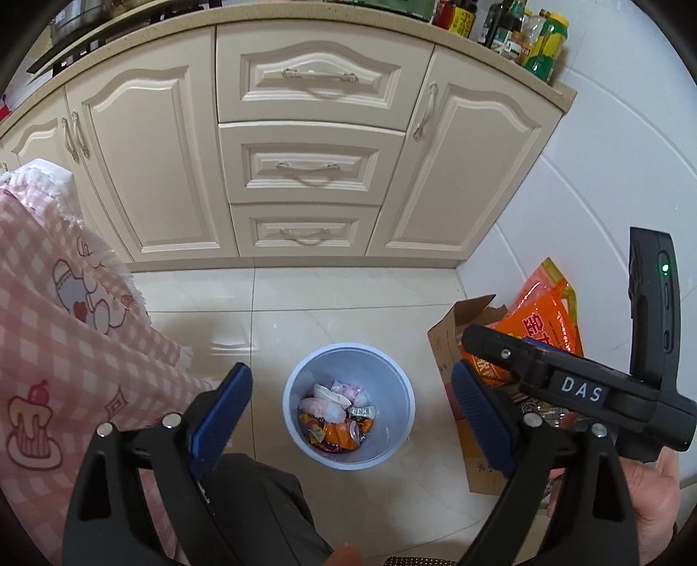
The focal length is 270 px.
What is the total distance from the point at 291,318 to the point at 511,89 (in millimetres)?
882

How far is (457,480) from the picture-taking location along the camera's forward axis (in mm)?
631

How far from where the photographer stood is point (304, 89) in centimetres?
40.2

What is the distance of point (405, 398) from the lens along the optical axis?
1.649ft

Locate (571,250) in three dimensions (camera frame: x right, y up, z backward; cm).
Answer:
(56.5, 10.4, -50.8)

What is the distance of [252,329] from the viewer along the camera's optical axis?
0.777m

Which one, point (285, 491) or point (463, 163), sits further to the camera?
point (463, 163)

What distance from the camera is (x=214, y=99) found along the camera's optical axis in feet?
1.222

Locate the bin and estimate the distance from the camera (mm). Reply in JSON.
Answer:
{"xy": [349, 405], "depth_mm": 633}

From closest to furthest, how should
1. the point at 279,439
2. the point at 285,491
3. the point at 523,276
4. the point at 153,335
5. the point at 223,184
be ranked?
1. the point at 285,491
2. the point at 153,335
3. the point at 223,184
4. the point at 279,439
5. the point at 523,276

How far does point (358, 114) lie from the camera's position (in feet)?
1.522

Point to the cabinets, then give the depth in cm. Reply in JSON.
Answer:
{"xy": [305, 144], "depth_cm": 51.1}

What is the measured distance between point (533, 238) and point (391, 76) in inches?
22.79

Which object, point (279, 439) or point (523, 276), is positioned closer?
point (279, 439)

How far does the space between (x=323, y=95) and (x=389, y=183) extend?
0.944ft

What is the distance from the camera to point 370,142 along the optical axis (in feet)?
1.721

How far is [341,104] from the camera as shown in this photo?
0.440 metres

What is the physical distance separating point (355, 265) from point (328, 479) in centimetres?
70.3

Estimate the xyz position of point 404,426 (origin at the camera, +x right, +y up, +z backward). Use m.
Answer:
(0.107, -0.267, -0.475)
